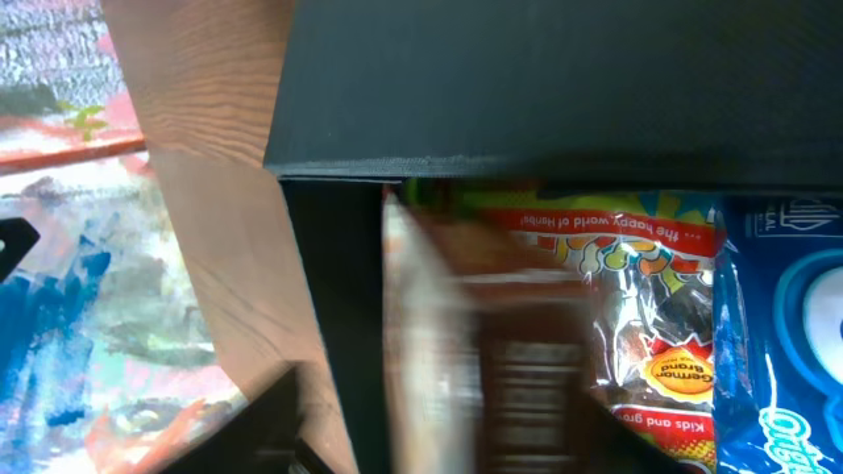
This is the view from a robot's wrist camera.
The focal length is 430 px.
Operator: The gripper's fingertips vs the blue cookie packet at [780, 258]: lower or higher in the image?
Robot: Lower.
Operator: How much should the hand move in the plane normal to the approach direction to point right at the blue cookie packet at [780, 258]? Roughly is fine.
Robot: Right: 8cm / up: 3cm.
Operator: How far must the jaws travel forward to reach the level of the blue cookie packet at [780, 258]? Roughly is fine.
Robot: 1cm.
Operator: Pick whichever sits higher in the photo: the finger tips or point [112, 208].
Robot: Point [112, 208].
